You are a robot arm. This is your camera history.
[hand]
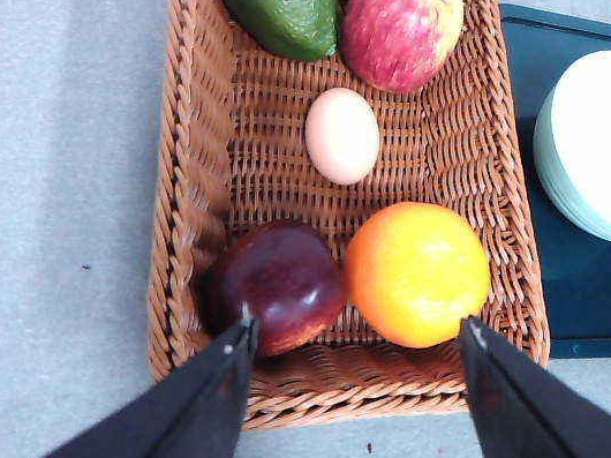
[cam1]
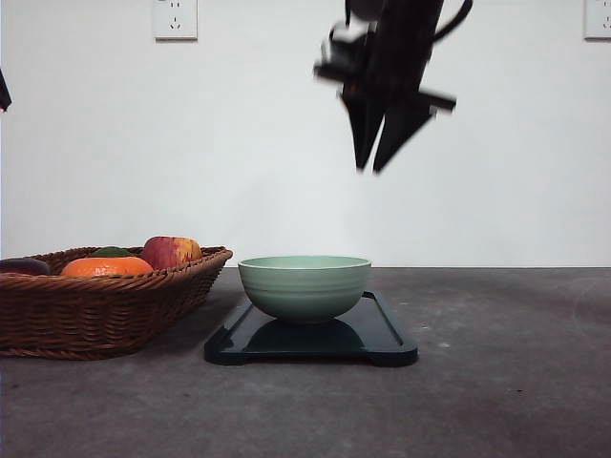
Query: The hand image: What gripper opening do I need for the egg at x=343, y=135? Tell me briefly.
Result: Around 1.7 inches, I'd say.
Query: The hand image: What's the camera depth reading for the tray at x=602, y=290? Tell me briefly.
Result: Estimated at 14.8 inches.
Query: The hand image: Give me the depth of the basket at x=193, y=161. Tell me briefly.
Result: 9.9 inches.
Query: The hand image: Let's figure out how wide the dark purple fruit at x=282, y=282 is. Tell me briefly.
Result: The dark purple fruit at x=282, y=282: about 2.7 inches.
